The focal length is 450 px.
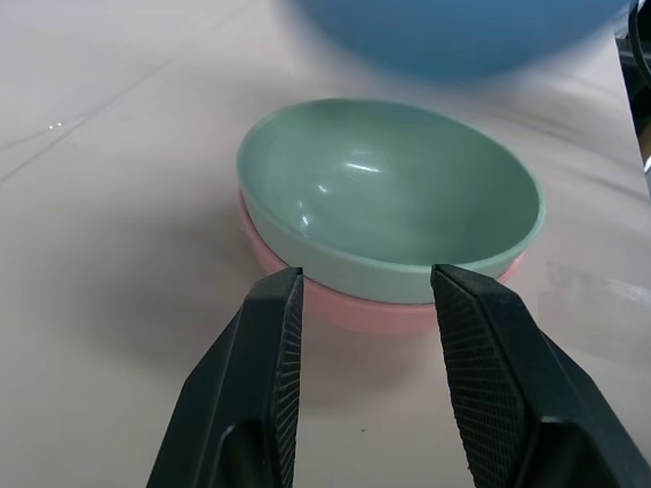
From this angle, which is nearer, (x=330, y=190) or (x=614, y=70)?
(x=330, y=190)

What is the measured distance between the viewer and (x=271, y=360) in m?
0.065

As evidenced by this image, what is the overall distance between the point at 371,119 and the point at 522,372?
0.686 feet

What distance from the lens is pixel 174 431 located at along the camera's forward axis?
62mm

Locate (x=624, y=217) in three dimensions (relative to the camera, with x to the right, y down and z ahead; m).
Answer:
(0.208, -0.018, 0.310)

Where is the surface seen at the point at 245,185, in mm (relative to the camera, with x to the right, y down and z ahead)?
(-33, -24, 189)

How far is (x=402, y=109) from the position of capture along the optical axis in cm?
24.7

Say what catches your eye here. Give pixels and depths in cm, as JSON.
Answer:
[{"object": "green bowl", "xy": [384, 194], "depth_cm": 25.7}, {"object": "pink bowl", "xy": [350, 310], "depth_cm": 17.1}]

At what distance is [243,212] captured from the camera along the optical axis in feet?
0.658

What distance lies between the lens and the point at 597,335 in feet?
0.790

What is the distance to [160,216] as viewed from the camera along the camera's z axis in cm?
26.3

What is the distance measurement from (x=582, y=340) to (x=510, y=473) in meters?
0.208

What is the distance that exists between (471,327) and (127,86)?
1.197 ft

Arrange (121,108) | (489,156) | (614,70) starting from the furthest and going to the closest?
(614,70), (121,108), (489,156)

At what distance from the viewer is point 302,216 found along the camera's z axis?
24.4 cm

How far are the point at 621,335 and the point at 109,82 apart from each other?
0.398 meters

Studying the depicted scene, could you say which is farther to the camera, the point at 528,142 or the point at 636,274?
the point at 528,142

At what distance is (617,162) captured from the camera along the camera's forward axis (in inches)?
13.94
